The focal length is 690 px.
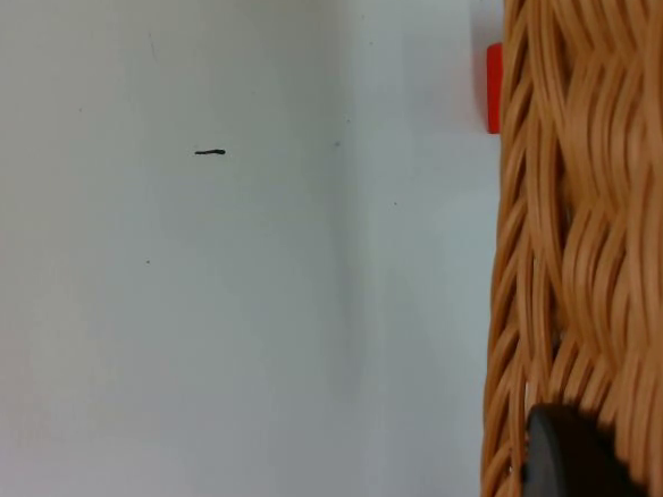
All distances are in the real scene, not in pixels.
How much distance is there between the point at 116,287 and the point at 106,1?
0.118 meters

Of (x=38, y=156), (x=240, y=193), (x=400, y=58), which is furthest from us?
(x=400, y=58)

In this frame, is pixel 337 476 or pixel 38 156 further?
pixel 337 476

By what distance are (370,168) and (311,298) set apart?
0.244 feet

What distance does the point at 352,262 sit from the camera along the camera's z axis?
14.06 inches

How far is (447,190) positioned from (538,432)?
27.6cm

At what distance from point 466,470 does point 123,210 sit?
0.245 metres

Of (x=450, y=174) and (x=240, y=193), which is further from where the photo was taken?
(x=450, y=174)

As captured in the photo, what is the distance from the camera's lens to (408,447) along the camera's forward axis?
0.381 m

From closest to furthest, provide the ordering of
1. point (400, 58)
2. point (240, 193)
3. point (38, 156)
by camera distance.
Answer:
point (38, 156) < point (240, 193) < point (400, 58)

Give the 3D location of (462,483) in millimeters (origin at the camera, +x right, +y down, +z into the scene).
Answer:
(76, 136, 403)

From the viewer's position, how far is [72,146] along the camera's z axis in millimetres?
285

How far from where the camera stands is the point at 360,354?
36.2 cm

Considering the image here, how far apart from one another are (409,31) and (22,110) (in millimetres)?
196

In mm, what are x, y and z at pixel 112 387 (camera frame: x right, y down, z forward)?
(-93, 59, 298)

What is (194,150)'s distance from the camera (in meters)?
0.311

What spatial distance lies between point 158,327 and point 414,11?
8.23 inches

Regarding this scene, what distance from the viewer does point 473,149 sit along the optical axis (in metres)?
0.395

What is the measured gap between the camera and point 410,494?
15.09 inches

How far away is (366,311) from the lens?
0.363 metres

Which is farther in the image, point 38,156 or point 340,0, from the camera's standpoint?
point 340,0

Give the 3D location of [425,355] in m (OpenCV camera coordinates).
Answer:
(0.052, 0.059, 0.384)

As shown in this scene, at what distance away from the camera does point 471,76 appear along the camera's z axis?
15.42 inches
